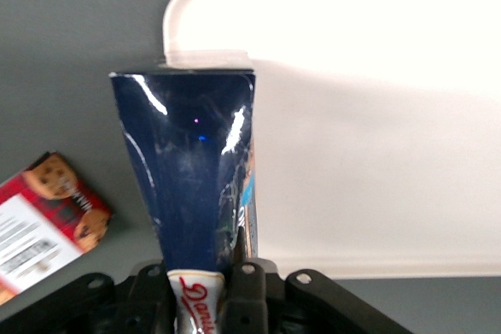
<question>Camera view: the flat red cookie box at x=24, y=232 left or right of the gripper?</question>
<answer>Left, as far as I can tell.</answer>
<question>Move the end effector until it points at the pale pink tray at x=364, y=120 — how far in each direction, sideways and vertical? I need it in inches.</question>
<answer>4.5 in right and 1.8 in up in the gripper's own frame.</answer>
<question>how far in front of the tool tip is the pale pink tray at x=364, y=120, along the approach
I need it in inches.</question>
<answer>Close to 3.9 in.</answer>
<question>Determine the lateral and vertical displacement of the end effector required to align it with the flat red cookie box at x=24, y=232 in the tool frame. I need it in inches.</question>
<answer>In the tool frame, pointing the fingers straight at the flat red cookie box at x=24, y=232 calls for a shift of 5.2 in left and 1.1 in down.</answer>
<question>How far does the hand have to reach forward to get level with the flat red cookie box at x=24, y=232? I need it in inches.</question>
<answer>It's 2.6 in.</answer>
